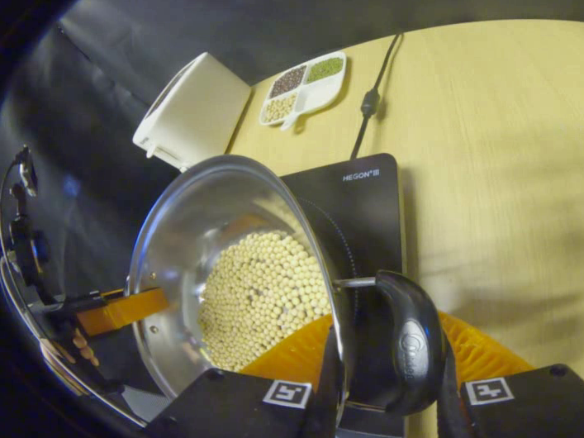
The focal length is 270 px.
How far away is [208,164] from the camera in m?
0.222

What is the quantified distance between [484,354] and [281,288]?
0.571 ft

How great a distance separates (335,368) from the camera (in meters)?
0.090

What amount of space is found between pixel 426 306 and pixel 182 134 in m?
0.361

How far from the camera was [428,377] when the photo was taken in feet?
0.246

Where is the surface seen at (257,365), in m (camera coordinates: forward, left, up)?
(0.092, 0.020, -0.066)

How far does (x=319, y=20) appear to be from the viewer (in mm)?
300

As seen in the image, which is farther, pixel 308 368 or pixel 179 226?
pixel 179 226

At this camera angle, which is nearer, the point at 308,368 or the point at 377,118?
the point at 308,368

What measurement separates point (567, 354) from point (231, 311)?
11.55 inches

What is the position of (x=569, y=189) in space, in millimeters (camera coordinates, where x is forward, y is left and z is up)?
(105, -186, 21)

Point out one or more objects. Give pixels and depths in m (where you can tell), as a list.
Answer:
- pot (208, 208): 0.266 m
- cooktop (365, 200)

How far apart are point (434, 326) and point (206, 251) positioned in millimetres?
264

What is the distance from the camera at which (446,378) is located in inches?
2.68

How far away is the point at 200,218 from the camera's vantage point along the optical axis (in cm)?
27.8

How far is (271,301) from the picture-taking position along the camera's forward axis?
0.753 ft

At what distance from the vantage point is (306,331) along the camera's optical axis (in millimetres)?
122
